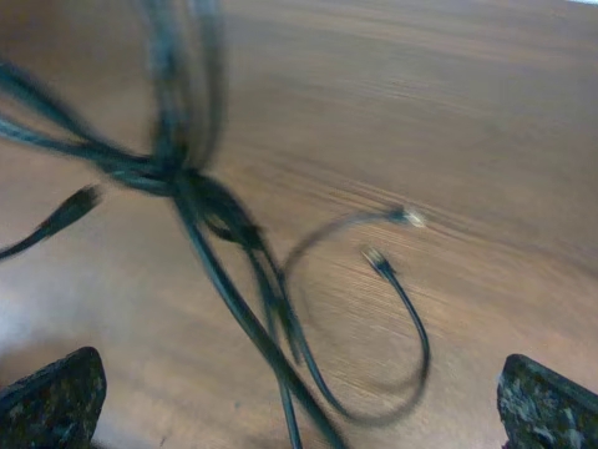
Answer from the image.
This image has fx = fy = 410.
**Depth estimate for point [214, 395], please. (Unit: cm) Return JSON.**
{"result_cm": 38.4}

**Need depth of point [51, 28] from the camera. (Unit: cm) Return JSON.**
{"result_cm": 68.5}

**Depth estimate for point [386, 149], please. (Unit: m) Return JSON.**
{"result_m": 0.485}

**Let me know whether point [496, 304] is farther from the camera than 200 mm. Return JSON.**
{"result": true}

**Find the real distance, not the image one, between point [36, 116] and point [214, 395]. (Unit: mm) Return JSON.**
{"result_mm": 479}

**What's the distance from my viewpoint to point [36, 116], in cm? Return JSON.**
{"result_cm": 58.3}

